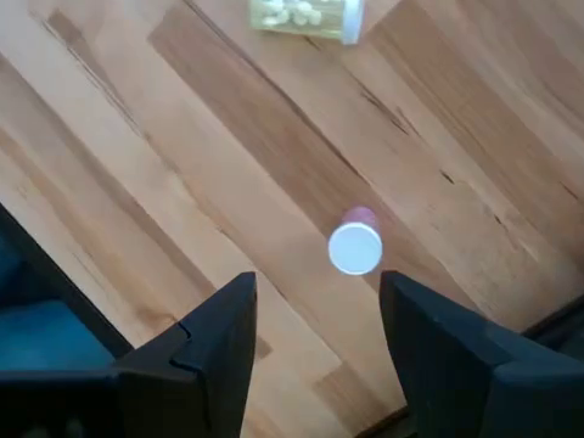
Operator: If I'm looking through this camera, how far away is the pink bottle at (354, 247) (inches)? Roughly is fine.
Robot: The depth is 8 in.
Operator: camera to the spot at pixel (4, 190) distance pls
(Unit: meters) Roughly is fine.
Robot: 0.31 m or so.
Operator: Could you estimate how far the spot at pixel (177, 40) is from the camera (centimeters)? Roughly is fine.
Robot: 25 cm.
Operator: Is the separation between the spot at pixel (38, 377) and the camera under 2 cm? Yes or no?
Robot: no
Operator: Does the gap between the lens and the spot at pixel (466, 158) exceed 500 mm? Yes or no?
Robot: no
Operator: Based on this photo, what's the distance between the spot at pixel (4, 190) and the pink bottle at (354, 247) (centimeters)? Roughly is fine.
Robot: About 28 cm, straight-line.
